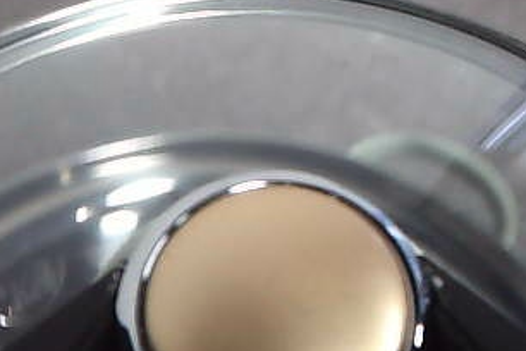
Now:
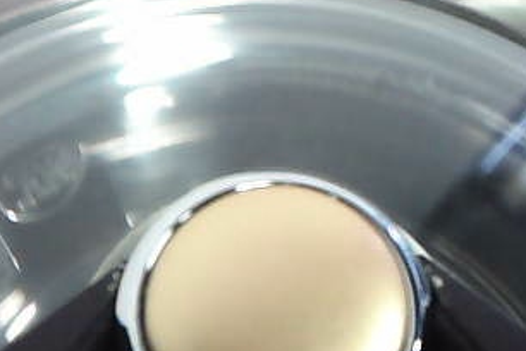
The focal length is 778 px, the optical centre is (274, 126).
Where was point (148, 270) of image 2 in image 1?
moved
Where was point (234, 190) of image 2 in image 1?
moved
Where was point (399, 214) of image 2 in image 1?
hidden
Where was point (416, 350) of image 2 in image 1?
moved
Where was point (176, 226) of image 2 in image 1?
moved
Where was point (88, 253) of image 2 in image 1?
hidden
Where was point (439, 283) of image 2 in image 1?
on the gripper
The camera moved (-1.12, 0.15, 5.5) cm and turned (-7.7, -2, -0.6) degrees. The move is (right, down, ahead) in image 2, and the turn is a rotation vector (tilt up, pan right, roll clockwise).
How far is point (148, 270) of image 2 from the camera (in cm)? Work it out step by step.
Same point in image 1: it moved, so can't triangulate
Depth ≈ 10.5 cm
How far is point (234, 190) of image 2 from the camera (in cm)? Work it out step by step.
Same point in image 1: it moved, so can't triangulate
Depth ≈ 11.1 cm
